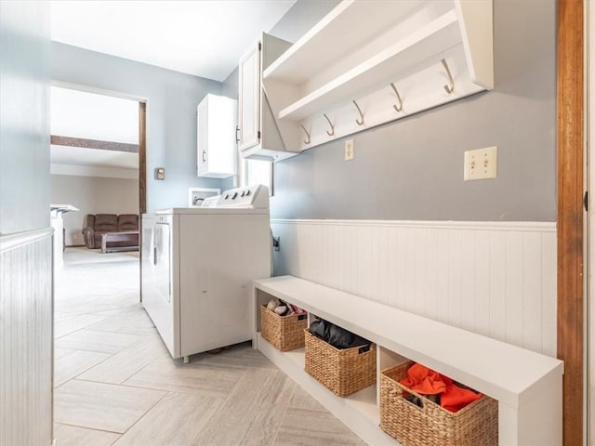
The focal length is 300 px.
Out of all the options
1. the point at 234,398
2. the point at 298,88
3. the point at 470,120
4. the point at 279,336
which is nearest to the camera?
the point at 470,120

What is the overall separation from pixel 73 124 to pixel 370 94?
6111 mm

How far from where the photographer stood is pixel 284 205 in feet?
8.16

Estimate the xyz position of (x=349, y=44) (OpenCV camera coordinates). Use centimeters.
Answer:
(28, -98, 166)

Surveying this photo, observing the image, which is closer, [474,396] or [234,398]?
[474,396]

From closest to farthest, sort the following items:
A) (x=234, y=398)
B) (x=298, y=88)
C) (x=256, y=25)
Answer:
(x=234, y=398) → (x=298, y=88) → (x=256, y=25)

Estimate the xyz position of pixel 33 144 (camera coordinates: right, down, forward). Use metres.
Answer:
(-0.65, -0.19, 0.75)

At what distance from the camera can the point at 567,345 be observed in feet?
2.98

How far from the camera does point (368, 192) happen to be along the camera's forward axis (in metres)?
1.67

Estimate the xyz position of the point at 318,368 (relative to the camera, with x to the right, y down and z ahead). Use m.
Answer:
(0.10, 0.67, 1.41)

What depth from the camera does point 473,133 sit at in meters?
1.19

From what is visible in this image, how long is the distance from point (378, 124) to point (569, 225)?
929 mm

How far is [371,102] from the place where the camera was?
160cm

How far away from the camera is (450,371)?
2.88 feet

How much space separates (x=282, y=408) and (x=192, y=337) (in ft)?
2.37

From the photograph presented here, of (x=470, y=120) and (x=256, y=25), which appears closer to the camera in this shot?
(x=470, y=120)

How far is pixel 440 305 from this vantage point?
4.22ft

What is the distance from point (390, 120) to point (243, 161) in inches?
77.8

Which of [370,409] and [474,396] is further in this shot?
[370,409]

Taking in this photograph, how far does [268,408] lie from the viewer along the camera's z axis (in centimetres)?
139

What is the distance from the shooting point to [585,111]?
895 mm

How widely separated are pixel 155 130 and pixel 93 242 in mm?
7013

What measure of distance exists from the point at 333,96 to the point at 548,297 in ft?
4.33
